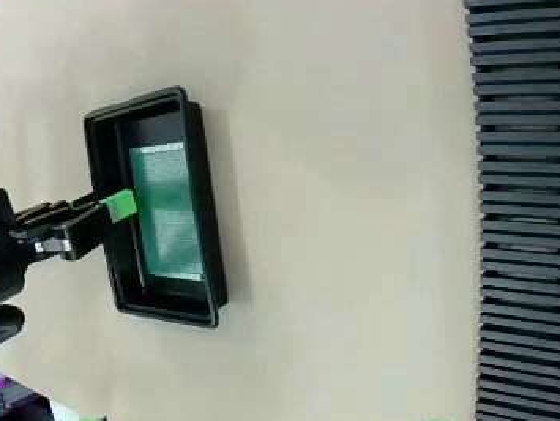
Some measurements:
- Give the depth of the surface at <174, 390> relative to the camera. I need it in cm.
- 53.8 centimeters
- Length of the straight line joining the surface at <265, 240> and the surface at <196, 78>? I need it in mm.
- 140 millimeters
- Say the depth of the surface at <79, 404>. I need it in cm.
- 68.1 centimeters
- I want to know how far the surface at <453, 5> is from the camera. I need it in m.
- 0.303 meters
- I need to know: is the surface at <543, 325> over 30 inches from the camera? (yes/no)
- no
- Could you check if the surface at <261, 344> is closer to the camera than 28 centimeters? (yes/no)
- no
